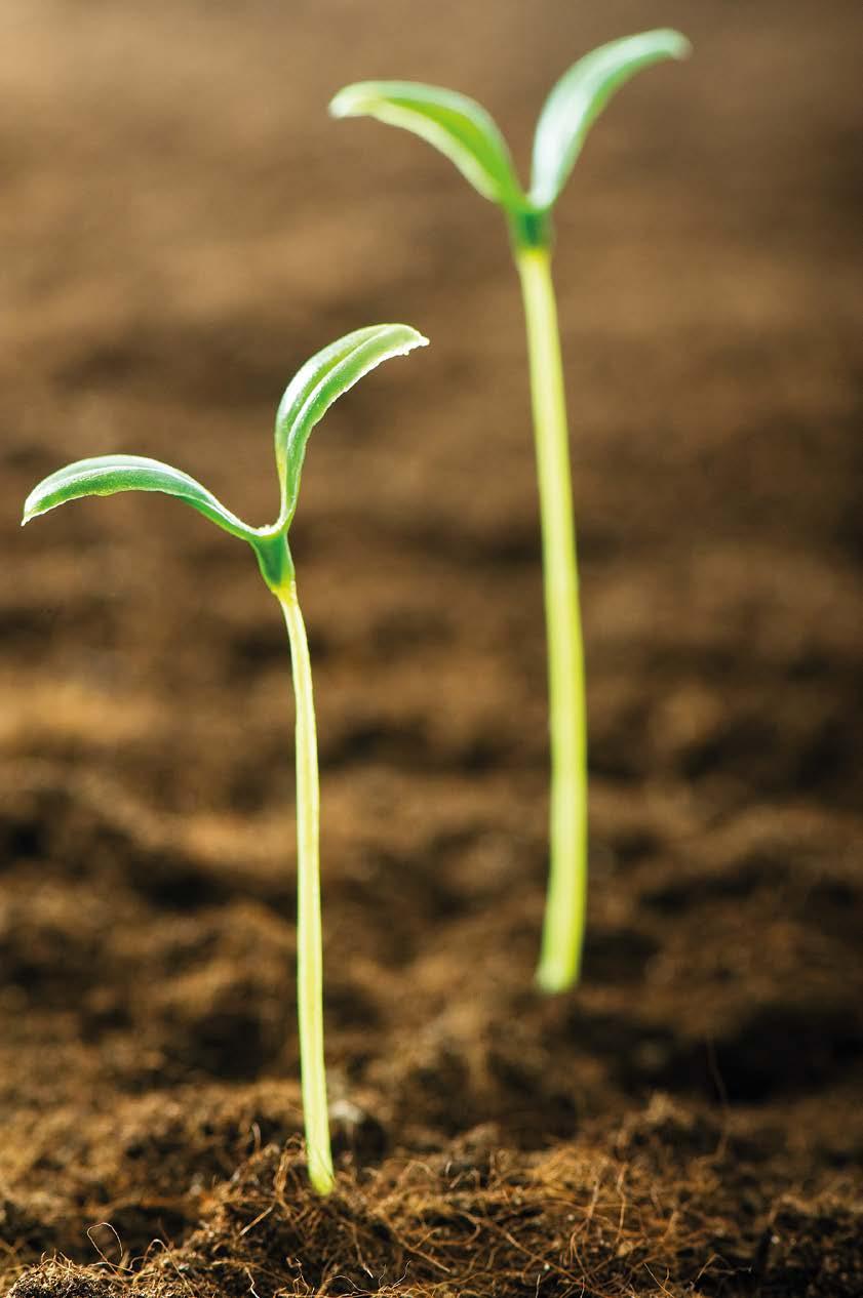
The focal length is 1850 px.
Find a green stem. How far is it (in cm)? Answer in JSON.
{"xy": [556, 635], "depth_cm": 18.2}
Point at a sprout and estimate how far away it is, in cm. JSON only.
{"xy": [551, 413], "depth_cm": 17.5}
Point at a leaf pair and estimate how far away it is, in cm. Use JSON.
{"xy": [287, 438], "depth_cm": 13.5}
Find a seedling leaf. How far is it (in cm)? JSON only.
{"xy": [127, 479], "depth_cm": 13.4}
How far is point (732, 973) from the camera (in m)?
0.195
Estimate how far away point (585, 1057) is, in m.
0.182
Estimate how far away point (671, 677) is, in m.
0.245
